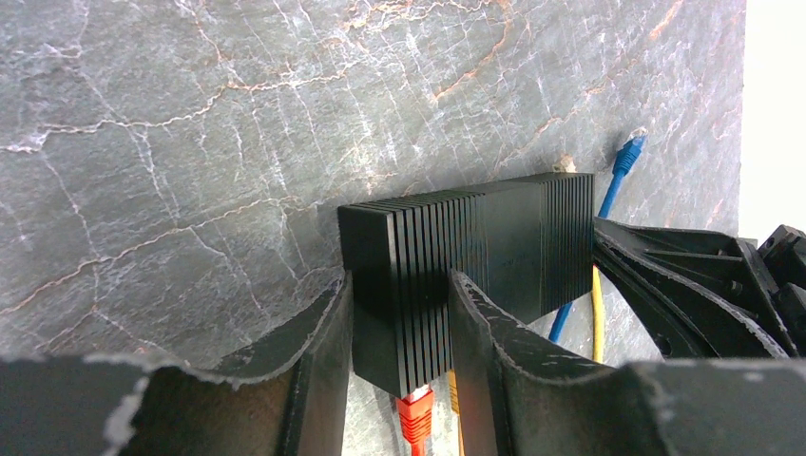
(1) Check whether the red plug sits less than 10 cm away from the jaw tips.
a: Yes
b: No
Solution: a: Yes
